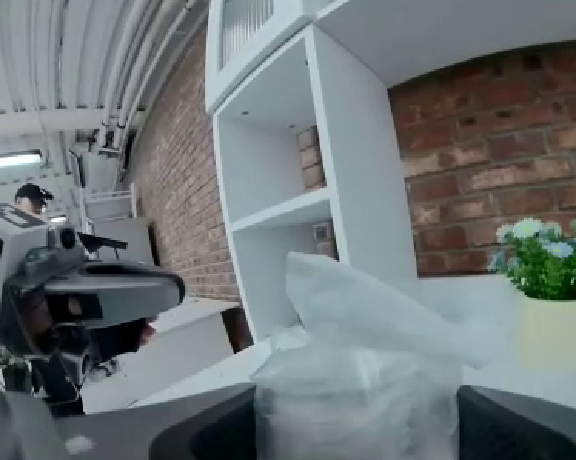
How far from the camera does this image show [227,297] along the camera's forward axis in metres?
1.253

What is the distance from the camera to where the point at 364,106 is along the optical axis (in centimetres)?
34.4

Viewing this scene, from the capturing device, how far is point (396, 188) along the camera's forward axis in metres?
0.378

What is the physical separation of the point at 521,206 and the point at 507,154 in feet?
0.364

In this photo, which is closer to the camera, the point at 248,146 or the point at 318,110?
the point at 318,110

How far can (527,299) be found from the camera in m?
0.182

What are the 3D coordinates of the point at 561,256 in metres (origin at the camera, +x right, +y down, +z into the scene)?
(0.282, 0.014, 0.136)

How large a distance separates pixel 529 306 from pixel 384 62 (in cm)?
46.9

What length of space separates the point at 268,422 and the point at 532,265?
0.336 m

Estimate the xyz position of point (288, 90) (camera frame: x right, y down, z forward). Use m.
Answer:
(-0.010, -0.265, 0.432)

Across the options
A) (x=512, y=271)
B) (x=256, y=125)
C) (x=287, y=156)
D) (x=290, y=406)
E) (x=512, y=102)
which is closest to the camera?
(x=290, y=406)

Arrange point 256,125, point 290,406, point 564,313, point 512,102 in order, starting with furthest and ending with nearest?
point 256,125
point 512,102
point 564,313
point 290,406

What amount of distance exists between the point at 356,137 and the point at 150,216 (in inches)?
100.43

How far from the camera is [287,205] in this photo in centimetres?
34.0

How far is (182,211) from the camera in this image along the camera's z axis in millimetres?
1599

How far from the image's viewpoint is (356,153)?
308 mm

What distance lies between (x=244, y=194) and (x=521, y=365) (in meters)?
0.554

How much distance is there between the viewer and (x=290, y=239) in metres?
0.563

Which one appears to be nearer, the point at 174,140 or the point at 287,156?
the point at 287,156

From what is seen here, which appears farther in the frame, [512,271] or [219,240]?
[219,240]

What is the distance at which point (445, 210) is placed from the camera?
0.429 meters

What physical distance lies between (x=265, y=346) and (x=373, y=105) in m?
0.495

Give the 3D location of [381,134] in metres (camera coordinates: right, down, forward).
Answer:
(0.148, -0.168, 0.369)
